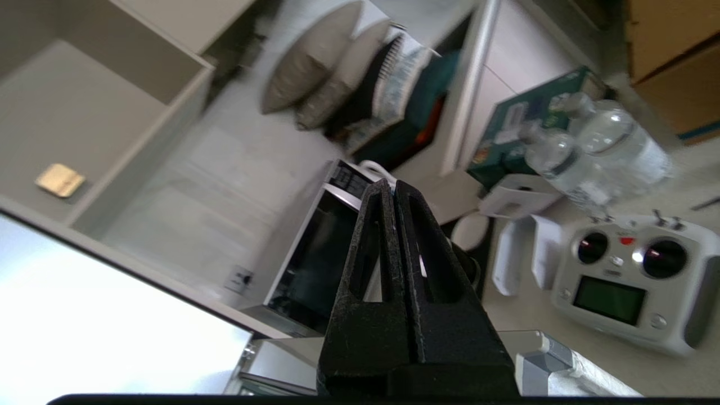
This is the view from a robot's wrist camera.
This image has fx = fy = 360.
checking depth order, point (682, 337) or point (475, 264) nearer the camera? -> point (682, 337)
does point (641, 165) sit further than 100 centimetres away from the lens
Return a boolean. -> false
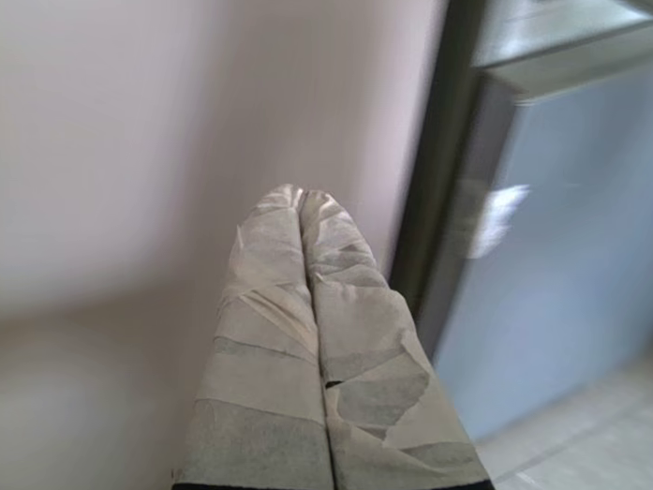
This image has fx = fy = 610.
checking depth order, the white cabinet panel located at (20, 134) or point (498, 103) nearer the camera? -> the white cabinet panel located at (20, 134)
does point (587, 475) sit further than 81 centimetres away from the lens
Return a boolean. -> true
